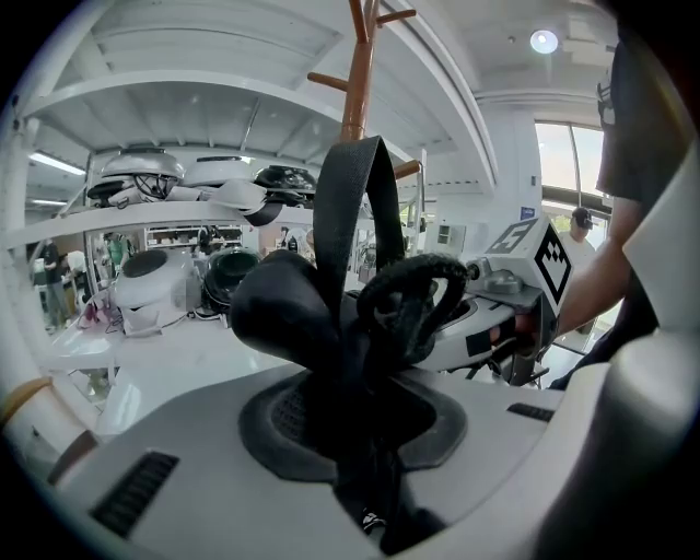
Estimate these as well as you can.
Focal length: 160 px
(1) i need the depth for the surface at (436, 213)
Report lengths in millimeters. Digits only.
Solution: 3932
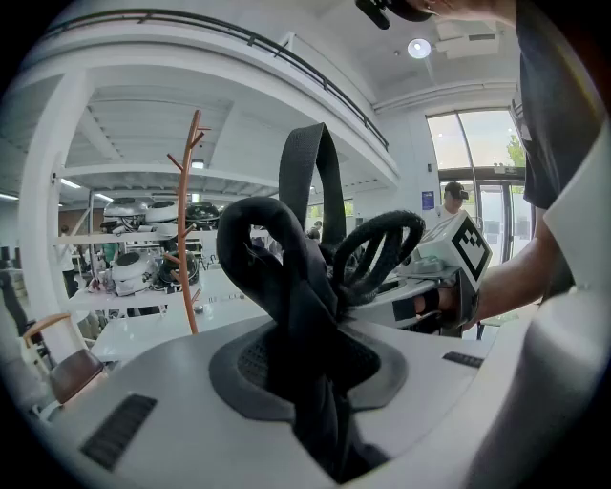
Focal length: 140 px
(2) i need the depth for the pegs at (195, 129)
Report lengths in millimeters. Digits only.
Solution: 466
